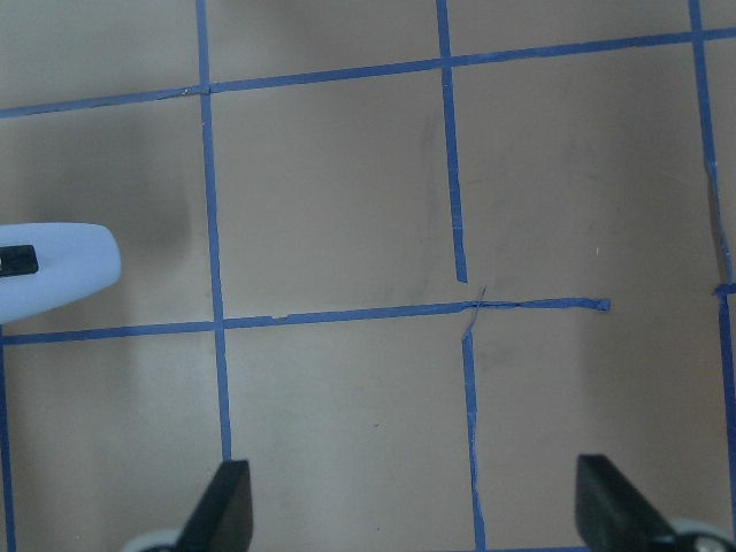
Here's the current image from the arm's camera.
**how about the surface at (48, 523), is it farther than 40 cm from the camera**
Yes.

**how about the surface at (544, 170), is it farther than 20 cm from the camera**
Yes.

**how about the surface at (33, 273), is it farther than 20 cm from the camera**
Yes.

